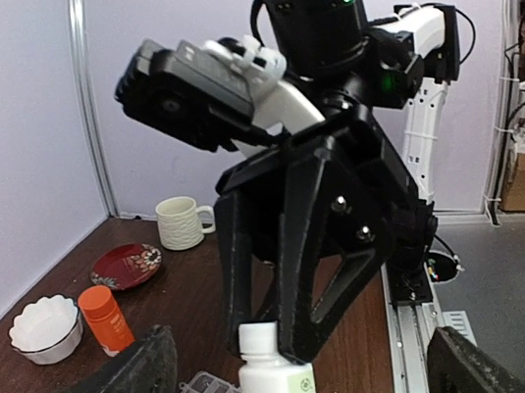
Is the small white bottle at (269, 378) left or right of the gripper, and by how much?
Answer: Something like 1.2 centimetres left.
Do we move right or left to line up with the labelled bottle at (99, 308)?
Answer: Left, as far as I can tell.
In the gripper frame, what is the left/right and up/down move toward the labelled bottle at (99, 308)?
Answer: Go 26.5 centimetres left and 21.5 centimetres down.
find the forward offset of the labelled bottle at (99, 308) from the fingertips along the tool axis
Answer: 18.9 centimetres.
